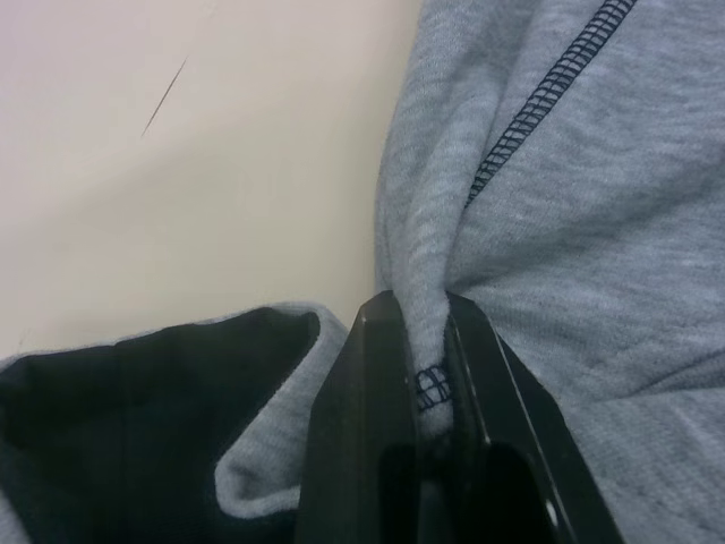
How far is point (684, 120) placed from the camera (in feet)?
0.308

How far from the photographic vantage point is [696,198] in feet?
0.295

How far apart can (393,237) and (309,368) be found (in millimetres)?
32

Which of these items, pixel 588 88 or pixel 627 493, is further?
pixel 588 88

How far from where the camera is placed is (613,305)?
86mm

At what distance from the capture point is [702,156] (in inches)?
3.54

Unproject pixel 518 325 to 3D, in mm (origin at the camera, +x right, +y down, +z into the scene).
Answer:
(30, 10, 86)

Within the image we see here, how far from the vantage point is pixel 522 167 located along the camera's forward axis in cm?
9.4

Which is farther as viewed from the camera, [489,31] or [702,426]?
[489,31]

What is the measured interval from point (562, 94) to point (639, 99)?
17 millimetres

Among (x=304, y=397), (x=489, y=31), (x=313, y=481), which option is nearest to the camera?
(x=313, y=481)

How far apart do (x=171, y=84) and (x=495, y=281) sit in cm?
13.9

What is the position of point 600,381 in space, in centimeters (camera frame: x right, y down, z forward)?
(4.4, 2.0, 8.3)

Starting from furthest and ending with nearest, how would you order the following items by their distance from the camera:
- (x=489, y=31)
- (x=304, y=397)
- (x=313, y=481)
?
(x=489, y=31)
(x=304, y=397)
(x=313, y=481)

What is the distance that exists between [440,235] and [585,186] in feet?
0.112

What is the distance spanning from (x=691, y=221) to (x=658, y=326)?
0.024 meters

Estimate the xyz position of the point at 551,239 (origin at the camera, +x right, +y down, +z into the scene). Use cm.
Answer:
(3.8, -0.7, 9.1)

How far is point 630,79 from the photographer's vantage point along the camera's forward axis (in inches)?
3.88

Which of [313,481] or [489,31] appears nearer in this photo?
[313,481]

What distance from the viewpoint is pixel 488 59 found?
106mm

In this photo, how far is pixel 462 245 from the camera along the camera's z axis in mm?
89

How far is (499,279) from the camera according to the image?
89 millimetres

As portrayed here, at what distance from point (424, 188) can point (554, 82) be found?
0.041 meters
